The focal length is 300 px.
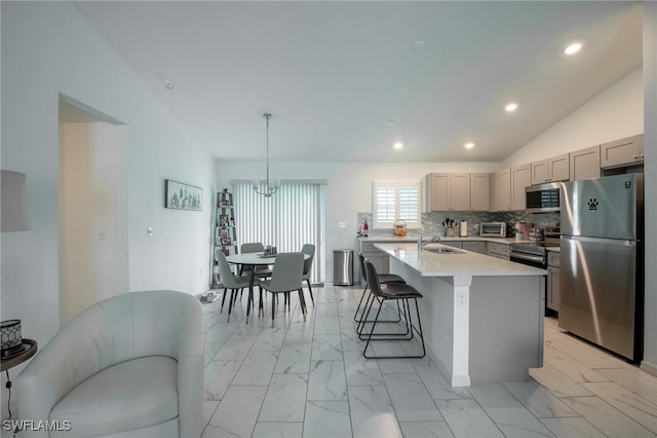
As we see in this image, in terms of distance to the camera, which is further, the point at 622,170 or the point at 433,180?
the point at 433,180

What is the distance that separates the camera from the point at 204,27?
253 centimetres

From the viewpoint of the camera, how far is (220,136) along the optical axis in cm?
465

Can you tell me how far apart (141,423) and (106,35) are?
2994mm

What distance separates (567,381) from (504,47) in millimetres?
2997

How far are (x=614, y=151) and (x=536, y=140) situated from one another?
1895 mm

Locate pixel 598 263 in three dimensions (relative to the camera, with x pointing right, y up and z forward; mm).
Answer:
(2592, -428, 2848)

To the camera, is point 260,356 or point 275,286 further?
point 275,286

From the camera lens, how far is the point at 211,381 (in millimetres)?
2275

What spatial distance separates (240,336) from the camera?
10.4 feet

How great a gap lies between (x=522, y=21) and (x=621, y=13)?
2.91 ft

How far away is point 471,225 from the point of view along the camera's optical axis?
5.81 m

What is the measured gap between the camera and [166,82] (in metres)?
3.24

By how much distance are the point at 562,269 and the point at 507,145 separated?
2.68 m

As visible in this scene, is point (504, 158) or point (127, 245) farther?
point (504, 158)

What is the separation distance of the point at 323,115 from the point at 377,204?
2.31 m

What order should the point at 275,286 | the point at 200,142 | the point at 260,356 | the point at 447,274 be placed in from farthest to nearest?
the point at 200,142 > the point at 275,286 > the point at 260,356 > the point at 447,274

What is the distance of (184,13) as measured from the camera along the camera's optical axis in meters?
2.39

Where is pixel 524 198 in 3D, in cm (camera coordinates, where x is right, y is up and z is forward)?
(302, 31, 458)

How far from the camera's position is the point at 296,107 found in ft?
12.7

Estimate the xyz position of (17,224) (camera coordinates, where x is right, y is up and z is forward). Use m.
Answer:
(-1.46, -0.03, 1.39)

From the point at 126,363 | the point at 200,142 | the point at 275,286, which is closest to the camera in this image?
the point at 126,363

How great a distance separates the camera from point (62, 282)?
2.86 meters
